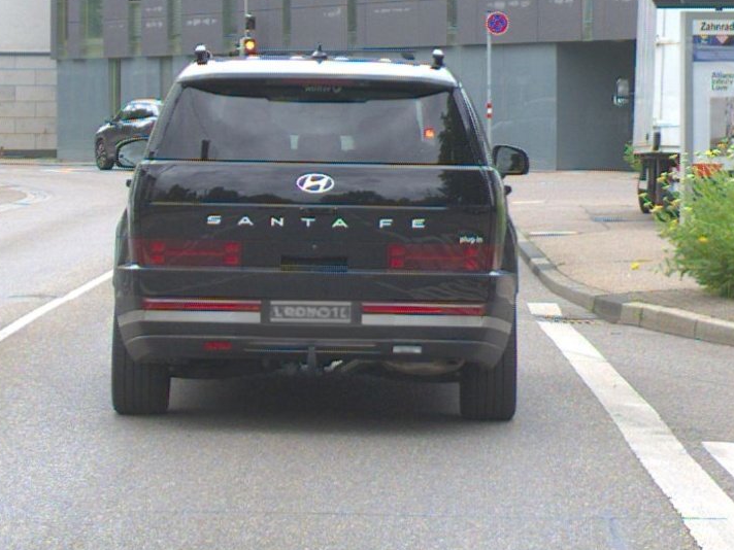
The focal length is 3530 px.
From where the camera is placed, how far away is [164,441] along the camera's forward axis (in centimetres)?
1564

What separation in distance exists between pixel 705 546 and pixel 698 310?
12896 millimetres

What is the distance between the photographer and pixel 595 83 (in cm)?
7607

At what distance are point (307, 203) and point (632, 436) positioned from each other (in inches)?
76.9

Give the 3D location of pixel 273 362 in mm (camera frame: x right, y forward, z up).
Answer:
(-399, 15200, -373)

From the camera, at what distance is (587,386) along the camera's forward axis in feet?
62.2

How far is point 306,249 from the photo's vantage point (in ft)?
49.9

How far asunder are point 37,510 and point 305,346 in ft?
8.63

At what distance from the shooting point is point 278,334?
15044 millimetres

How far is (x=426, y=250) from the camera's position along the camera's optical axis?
50.0ft

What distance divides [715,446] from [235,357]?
7.14 feet

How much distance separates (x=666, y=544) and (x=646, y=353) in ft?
33.1

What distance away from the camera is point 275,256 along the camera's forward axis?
15.2m

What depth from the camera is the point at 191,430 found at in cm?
1611

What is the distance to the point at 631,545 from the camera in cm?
1207

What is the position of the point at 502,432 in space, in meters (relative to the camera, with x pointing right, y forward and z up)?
(0.62, 16.30, -0.72)

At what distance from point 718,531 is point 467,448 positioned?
9.81 ft

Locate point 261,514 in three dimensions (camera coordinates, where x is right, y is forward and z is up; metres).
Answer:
(-0.39, 12.86, -0.86)
